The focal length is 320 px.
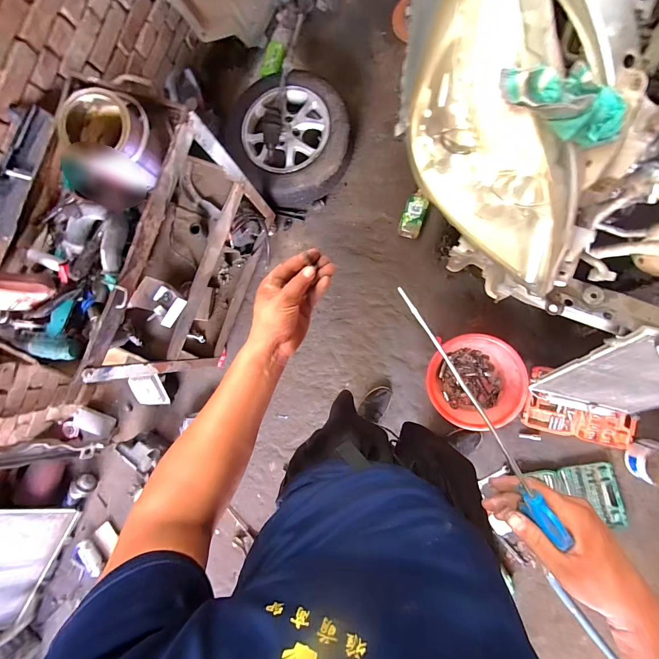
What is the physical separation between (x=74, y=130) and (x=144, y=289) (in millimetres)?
495

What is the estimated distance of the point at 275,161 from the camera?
1394mm

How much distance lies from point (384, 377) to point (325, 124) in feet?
3.678

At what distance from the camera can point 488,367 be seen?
4.485ft

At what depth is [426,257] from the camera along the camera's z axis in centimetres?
145.5

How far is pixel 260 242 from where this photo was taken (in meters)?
1.444

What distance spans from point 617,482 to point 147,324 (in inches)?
75.16

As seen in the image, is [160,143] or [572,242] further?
[160,143]

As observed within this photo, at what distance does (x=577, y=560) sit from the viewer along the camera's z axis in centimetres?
32.6

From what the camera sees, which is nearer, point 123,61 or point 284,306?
point 284,306

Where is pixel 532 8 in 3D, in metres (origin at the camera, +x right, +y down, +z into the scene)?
(0.256, -0.405, 0.408)

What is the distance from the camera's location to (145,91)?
83.2 centimetres

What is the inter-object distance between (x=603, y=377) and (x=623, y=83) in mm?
908

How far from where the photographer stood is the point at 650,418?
123.5 centimetres

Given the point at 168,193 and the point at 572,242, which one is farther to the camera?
the point at 168,193

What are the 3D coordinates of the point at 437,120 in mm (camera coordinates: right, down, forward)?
(177, -343, 531)

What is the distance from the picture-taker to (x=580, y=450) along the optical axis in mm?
1316

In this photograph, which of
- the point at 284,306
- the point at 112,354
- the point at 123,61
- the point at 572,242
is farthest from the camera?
the point at 123,61

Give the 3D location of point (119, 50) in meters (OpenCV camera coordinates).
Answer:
(-0.801, -1.063, 1.230)

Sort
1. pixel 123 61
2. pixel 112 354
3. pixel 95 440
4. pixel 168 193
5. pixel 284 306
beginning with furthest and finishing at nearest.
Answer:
pixel 95 440
pixel 123 61
pixel 112 354
pixel 168 193
pixel 284 306

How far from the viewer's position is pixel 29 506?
1.507 m

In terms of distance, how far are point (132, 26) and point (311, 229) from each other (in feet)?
3.283

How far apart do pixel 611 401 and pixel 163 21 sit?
7.500ft
